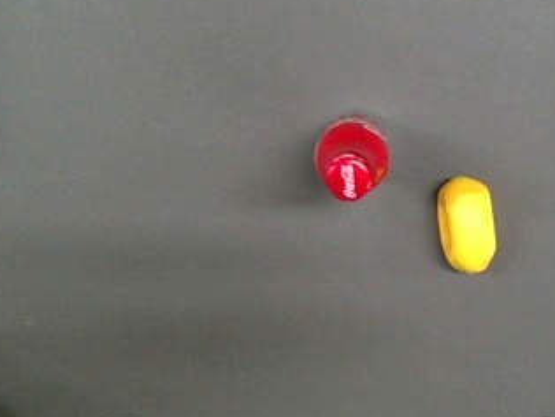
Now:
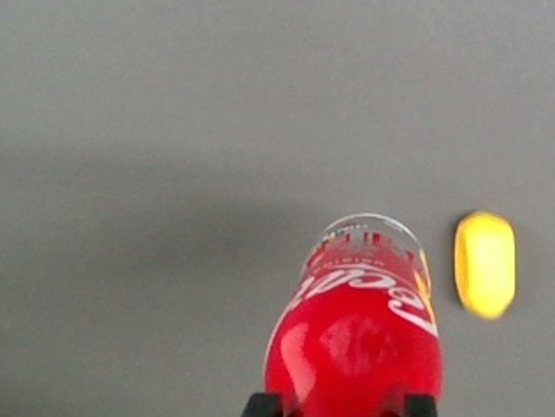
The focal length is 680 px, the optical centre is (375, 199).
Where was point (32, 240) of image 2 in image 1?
[46, 241]
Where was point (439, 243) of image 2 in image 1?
[423, 208]
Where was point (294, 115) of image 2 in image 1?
[279, 103]
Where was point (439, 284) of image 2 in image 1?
[426, 244]
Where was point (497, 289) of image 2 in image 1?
[480, 246]
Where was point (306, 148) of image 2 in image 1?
[293, 133]
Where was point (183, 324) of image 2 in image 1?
[192, 309]
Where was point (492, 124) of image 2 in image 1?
[461, 95]
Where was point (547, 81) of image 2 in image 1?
[506, 52]
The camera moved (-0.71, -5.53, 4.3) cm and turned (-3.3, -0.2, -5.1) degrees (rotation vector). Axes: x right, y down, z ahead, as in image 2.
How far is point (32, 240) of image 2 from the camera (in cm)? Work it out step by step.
In image 1: (46, 241)
Lens distortion: small
Without the rotation = (46, 241) rotated by (3.3, 0.2, 5.1) degrees = (48, 173)
Parallax in y = 173 - 240 = -67 px
Pixels from centre = 173 - 199 = -26 px
Depth = (focal length * move down - pixels from centre * move ahead) / parallax = (680 * (-5.53) - (-26) * 4.3) / (-67) = (-3760.4 - (-111.8)) / (-67) = -3648.6 / (-67) = 54.5 cm
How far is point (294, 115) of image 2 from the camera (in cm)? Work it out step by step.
In image 1: (279, 103)
Lens distortion: small
Without the rotation = (279, 103) rotated by (3.3, 0.2, 5.1) degrees = (291, 55)
Parallax in y = 55 - 115 = -60 px
Pixels from centre = 55 - 199 = -144 px
Depth = (focal length * move down - pixels from centre * move ahead) / parallax = (680 * (-5.53) - (-144) * 4.3) / (-60) = (-3760.4 - (-619.2)) / (-60) = -3141.2 / (-60) = 52.4 cm
